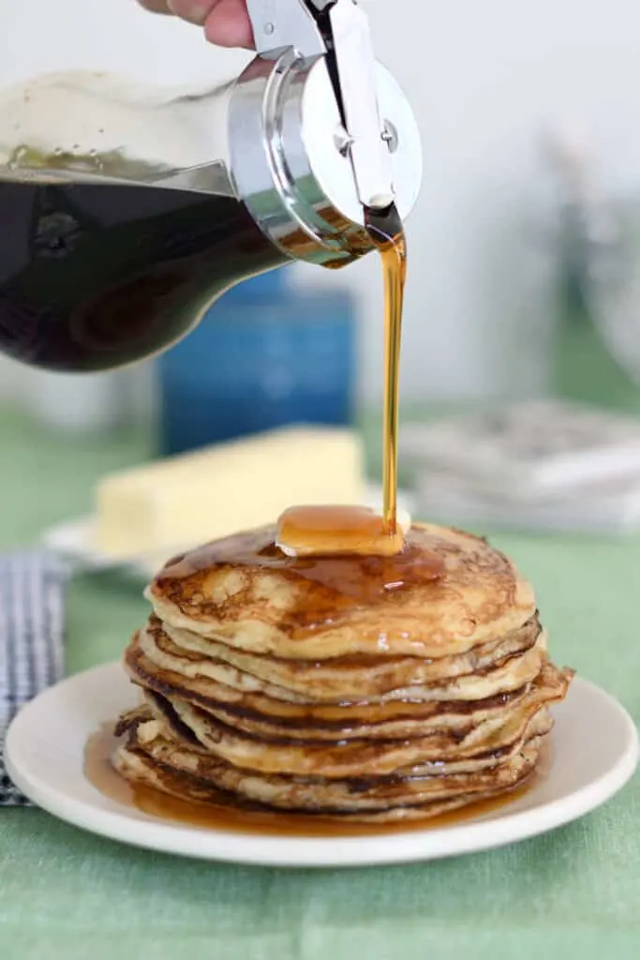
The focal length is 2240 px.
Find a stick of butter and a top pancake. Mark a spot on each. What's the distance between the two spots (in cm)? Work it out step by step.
Stick of butter: at (227, 489), depth ≈ 90.9 cm
Top pancake: at (346, 596), depth ≈ 60.7 cm
Gap in the image plane ≈ 5.3 cm
Depth gap = 90.9 - 60.7 = 30.2 cm
Straight-line distance = √(gap in the image plane² + depth gap²) = √(5.3² + 30.2²) = 30.7 cm
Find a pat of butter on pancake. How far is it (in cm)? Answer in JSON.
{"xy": [338, 532], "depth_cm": 63.5}
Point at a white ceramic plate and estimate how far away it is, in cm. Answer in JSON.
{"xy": [141, 564], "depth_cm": 84.5}
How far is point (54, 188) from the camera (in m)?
0.651
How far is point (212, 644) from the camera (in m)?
0.613
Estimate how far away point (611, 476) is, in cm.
98.0
